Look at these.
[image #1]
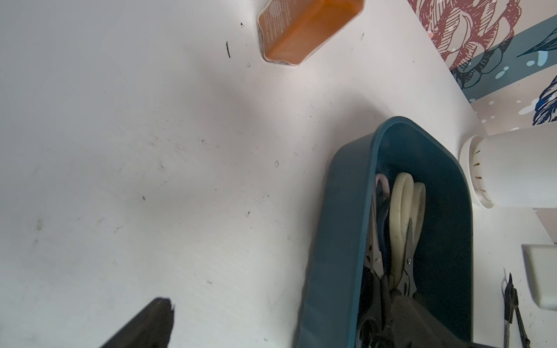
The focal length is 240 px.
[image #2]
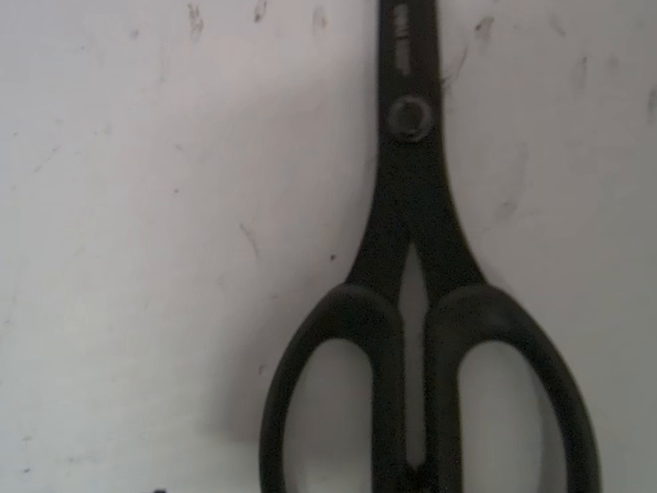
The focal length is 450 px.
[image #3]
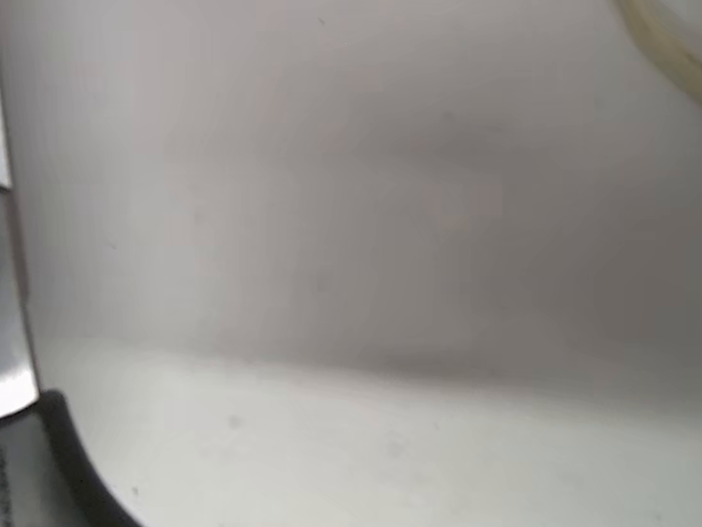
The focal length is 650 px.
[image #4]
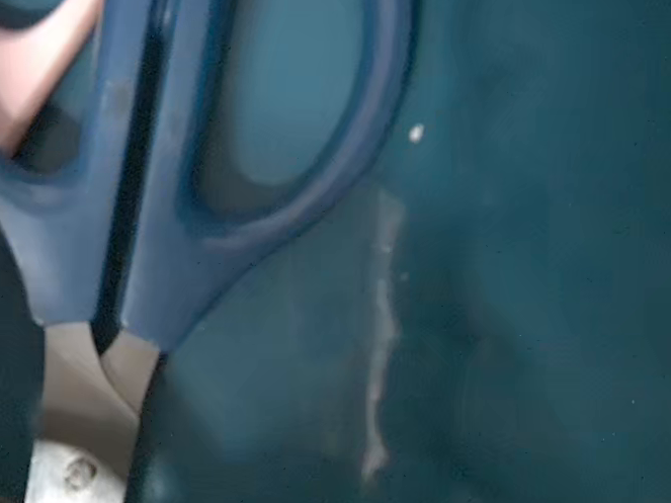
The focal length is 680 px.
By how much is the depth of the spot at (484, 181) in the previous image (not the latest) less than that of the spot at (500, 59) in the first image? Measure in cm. 21.7
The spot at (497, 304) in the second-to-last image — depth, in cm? 20.5
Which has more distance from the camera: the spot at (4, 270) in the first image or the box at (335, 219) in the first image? box at (335, 219) in the first image
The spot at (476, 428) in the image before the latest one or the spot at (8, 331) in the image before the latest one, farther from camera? spot at (476, 428) in the image before the latest one
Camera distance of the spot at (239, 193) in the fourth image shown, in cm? 10.4
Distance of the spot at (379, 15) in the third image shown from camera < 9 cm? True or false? false
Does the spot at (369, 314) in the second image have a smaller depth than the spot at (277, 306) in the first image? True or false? true
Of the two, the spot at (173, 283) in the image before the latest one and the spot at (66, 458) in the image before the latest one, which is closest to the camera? spot at (66, 458) in the image before the latest one
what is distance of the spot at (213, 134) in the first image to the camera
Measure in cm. 18.6
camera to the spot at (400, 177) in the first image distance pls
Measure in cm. 24.1
